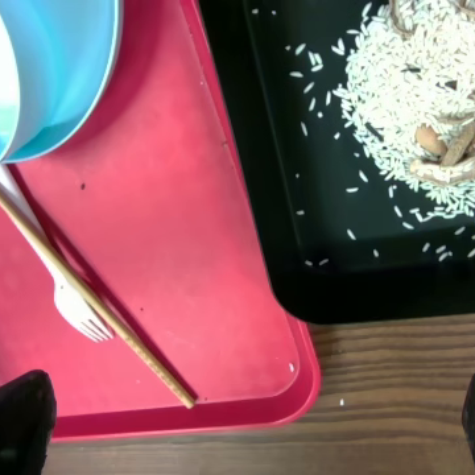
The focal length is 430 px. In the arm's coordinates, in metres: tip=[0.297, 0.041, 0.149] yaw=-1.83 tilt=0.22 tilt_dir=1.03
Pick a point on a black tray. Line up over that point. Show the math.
Black tray: pixel (302, 169)
Spot straight below the gripper: (318, 199)
Offset right in the picture: about -0.010 m
Offset up in the picture: about 0.017 m
Picture right, in the arm's axes = (cos(yaw), sin(yaw)) = (cos(-1.83), sin(-1.83)) = (-0.256, -0.967)
Picture up, in the arm's axes = (-sin(yaw), cos(yaw)) = (0.967, -0.256)
Move = offset right * picture right + offset up * picture up = -0.010 * (-0.256, -0.967) + 0.017 * (0.967, -0.256) = (0.019, 0.005) m
Goal = tip + move = (0.297, 0.041) + (0.019, 0.005) = (0.316, 0.046) m
Distance to move = sqrt(0.019^2 + 0.005^2) = 0.01965 m
Already lined up (within 0.02 m)? 0.01965 < 0.02, so yes
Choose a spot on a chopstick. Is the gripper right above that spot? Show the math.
Chopstick: pixel (65, 268)
Spot straight below the gripper: (318, 199)
Offset right in the picture: about -0.167 m
Offset up in the picture: about -0.057 m
Picture right, in the arm's axes = (cos(yaw), sin(yaw)) = (cos(-1.83), sin(-1.83)) = (-0.256, -0.967)
Picture up, in the arm's axes = (-sin(yaw), cos(yaw)) = (0.967, -0.256)
Move = offset right * picture right + offset up * picture up = -0.167 * (-0.256, -0.967) + (-0.057) * (0.967, -0.256) = (-0.012, 0.176) m
Goal = tip + move = (0.297, 0.041) + (-0.012, 0.176) = (0.285, 0.217) m
Distance to move = sqrt((-0.012)^2 + 0.176^2) = 0.176 m
Lined up (within 0.02 m)? 0.176 >= 0.02, so no
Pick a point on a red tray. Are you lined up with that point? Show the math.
Red tray: pixel (135, 193)
Spot straight below the gripper: (318, 199)
Offset right in the picture: about -0.113 m
Offset up in the picture: about -0.003 m
Picture right, in the arm's axes = (cos(yaw), sin(yaw)) = (cos(-1.83), sin(-1.83)) = (-0.256, -0.967)
Picture up, in the arm's axes = (-sin(yaw), cos(yaw)) = (0.967, -0.256)
Move = offset right * picture right + offset up * picture up = -0.113 * (-0.256, -0.967) + (-0.003) * (0.967, -0.256) = (0.026, 0.110) m
Goal = tip + move = (0.297, 0.041) + (0.026, 0.110) = (0.323, 0.151) m
Distance to move = sqrt(0.026^2 + 0.110^2) = 0.113 m
Lined up (within 0.02 m)? 0.113 >= 0.02, so no
